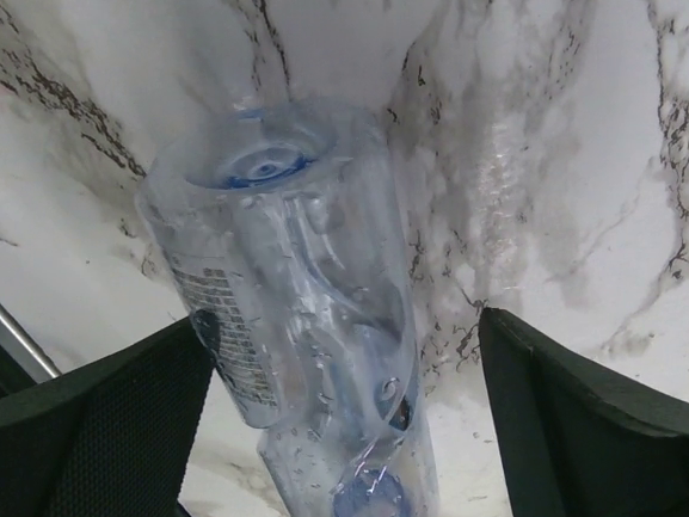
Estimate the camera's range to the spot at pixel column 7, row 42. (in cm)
around 12.8 centimetres

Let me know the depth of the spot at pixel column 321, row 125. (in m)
around 0.133 metres

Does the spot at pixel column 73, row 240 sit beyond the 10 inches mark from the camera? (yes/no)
no

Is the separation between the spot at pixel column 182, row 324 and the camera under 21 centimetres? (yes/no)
yes

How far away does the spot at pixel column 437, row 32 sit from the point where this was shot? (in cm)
around 12.3 centimetres

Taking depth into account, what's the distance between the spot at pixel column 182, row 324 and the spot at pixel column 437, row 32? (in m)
around 0.094 metres

